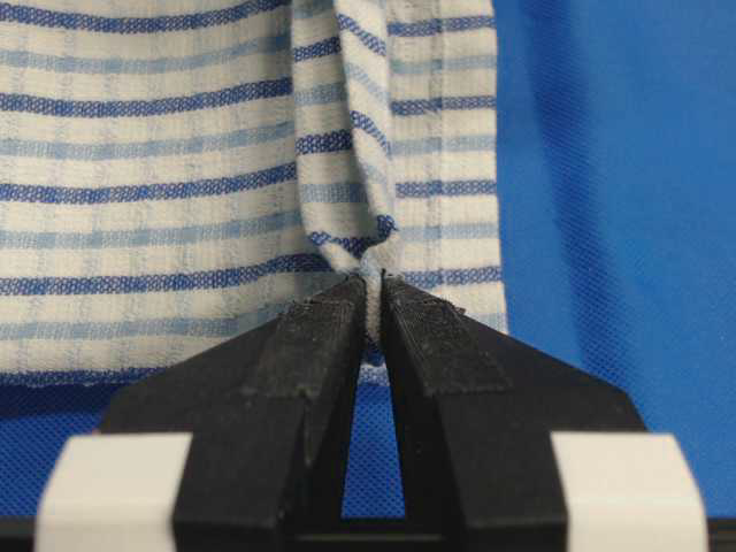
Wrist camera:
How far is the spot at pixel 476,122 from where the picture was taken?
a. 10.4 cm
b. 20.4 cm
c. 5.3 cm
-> b.
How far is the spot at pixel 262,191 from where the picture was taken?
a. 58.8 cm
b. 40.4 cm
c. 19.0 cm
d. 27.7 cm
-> c.
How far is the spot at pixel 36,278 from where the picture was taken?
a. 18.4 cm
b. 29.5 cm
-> a.
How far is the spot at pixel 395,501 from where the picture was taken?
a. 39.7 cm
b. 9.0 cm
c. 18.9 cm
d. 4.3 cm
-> c.
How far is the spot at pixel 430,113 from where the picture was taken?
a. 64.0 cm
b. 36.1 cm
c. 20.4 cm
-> c.
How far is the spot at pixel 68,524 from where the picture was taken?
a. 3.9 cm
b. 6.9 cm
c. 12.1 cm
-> b.
